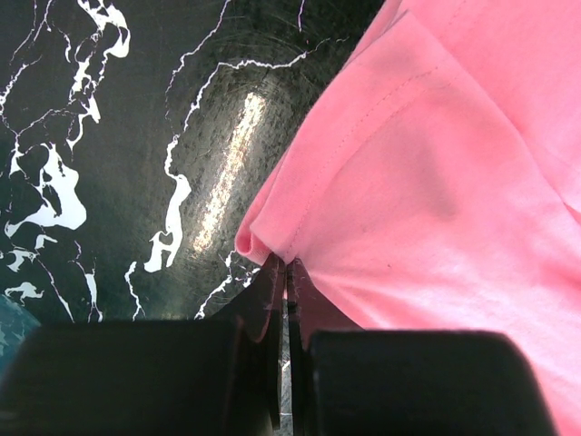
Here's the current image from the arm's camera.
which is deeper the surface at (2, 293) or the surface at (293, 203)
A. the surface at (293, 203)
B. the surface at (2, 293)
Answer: B. the surface at (2, 293)
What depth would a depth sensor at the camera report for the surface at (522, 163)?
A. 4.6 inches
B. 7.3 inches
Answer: A. 4.6 inches
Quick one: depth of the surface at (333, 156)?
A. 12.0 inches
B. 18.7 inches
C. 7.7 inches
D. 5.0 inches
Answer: D. 5.0 inches
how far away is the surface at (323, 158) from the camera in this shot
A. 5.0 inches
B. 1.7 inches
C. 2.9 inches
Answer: A. 5.0 inches
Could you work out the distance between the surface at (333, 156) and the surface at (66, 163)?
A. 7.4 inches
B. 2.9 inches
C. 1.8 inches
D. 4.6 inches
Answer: D. 4.6 inches
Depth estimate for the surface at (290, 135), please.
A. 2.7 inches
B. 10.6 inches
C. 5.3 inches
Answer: C. 5.3 inches
